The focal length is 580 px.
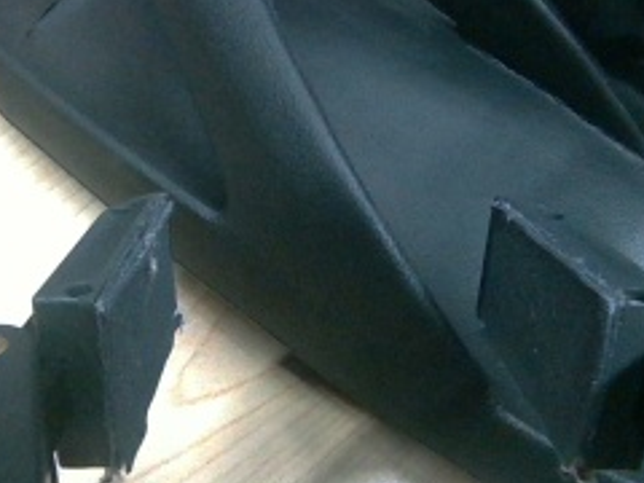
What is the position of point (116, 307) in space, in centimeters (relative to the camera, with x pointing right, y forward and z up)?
(-2.5, 7.0, -0.8)

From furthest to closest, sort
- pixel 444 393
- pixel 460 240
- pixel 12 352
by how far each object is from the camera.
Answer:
pixel 460 240 → pixel 444 393 → pixel 12 352

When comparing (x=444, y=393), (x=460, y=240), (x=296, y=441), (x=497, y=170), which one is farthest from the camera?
(x=497, y=170)

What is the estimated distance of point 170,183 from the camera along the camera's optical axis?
0.418ft

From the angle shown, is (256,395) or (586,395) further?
(256,395)

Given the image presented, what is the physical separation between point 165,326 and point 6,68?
11.8 cm

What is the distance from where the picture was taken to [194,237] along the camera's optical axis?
126 millimetres

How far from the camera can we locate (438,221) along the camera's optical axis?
0.508 ft

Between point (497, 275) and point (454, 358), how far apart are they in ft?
0.055

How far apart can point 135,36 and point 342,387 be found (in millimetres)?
122

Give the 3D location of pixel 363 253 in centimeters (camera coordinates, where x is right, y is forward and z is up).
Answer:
(0.7, 10.1, -0.2)

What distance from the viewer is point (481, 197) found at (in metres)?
0.165

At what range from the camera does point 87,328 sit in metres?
0.066

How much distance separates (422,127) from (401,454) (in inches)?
3.66

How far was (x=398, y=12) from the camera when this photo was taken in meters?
0.197

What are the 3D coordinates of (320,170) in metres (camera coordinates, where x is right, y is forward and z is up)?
(0.000, 0.099, 0.012)

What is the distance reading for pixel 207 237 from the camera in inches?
4.80

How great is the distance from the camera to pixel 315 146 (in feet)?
0.322

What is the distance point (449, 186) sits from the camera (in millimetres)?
165

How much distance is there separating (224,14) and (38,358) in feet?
0.207

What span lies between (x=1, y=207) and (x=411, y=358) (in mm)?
118

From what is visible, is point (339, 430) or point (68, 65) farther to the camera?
point (68, 65)

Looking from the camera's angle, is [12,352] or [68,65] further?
[68,65]
